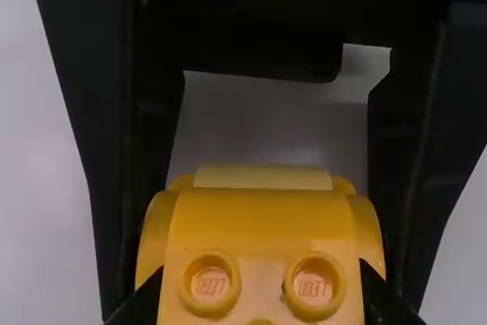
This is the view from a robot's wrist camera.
Measured from the fingertips, the studded yellow block is 2.5 centimeters away.
